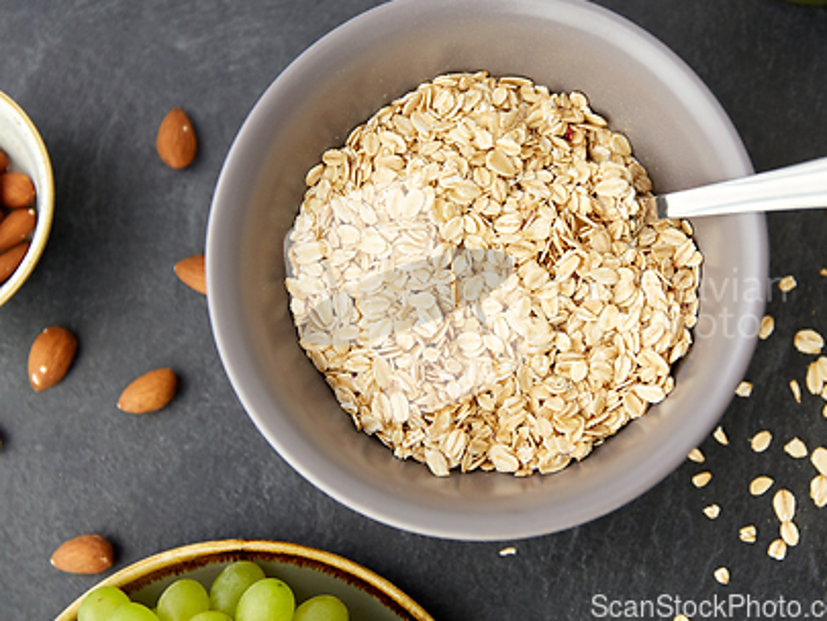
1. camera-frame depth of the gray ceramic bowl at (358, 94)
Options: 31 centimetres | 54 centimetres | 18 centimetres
31 centimetres
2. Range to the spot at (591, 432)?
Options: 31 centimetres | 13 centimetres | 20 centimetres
31 centimetres
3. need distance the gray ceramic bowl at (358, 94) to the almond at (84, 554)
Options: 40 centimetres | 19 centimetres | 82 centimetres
19 centimetres
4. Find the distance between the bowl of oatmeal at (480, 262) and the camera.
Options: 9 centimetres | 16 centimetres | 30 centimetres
30 centimetres
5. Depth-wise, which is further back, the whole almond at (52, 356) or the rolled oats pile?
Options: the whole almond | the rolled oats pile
the whole almond
